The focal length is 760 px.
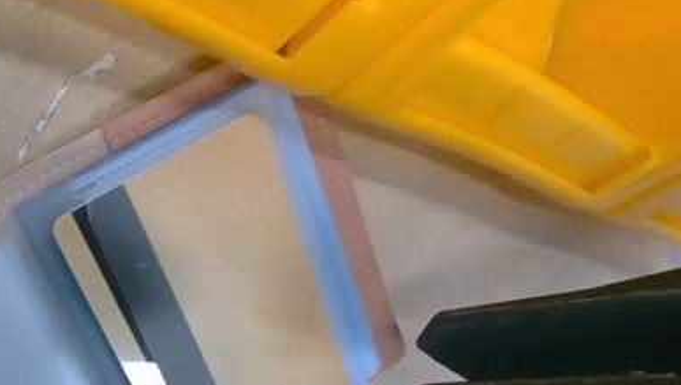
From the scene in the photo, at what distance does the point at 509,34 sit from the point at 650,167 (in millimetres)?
60

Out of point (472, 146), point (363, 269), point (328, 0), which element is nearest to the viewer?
point (328, 0)

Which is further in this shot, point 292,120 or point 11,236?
point 292,120

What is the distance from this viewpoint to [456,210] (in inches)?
9.85

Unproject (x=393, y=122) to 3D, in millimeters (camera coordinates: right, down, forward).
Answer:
(12, -16, 182)

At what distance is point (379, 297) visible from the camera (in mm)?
227

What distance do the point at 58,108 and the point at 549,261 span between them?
0.197 m

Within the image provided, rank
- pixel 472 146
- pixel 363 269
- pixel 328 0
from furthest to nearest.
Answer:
pixel 363 269 > pixel 472 146 > pixel 328 0

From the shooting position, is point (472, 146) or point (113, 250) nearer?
point (113, 250)

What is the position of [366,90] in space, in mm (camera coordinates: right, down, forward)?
(5, -21, 166)

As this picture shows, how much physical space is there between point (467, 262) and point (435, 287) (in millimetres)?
17

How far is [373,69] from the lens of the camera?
0.527ft

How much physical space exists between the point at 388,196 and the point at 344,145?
0.024 metres

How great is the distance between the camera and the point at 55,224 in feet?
0.496

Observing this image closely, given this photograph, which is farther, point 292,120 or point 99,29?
point 292,120

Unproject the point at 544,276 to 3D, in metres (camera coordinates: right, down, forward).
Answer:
(0.075, 0.032, 0.290)

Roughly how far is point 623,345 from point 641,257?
16.3cm

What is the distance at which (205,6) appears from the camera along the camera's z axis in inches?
5.46

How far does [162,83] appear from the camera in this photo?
0.567 feet

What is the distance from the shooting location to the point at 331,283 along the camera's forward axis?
7.93 inches

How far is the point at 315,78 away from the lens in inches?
6.27

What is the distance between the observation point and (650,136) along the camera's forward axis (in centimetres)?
23.3

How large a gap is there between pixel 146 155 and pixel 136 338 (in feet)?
0.134
